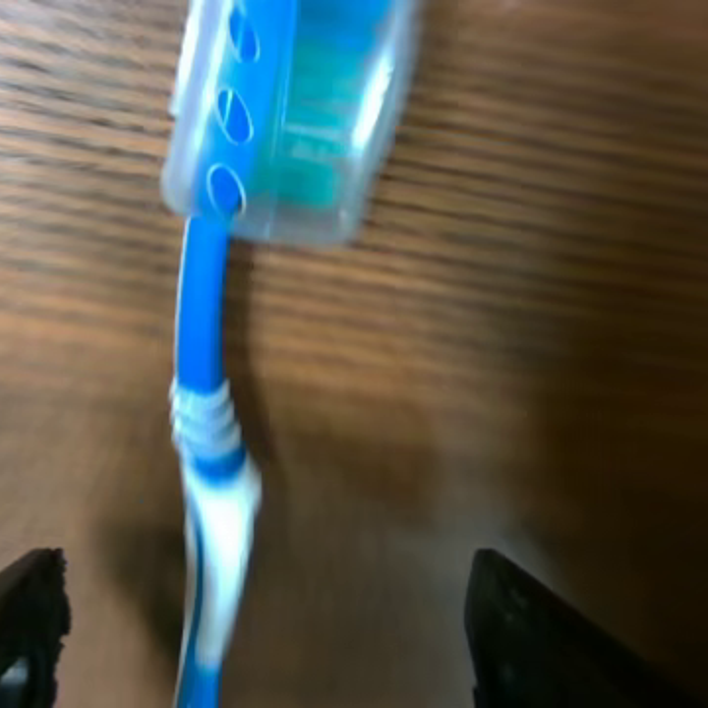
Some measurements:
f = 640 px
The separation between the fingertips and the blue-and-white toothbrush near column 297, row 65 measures 0.070 m.
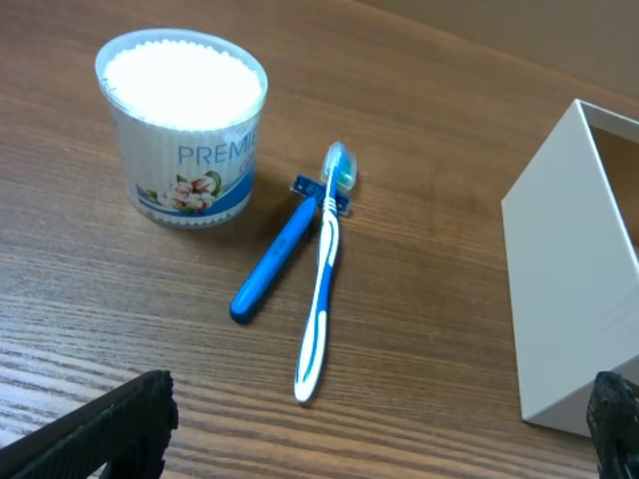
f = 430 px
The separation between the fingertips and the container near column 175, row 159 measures 0.175 m.
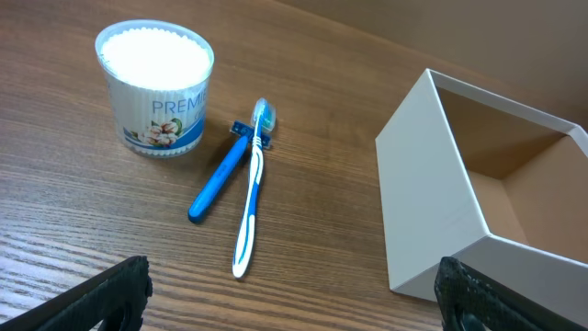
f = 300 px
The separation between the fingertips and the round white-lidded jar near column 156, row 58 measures 0.197 m.
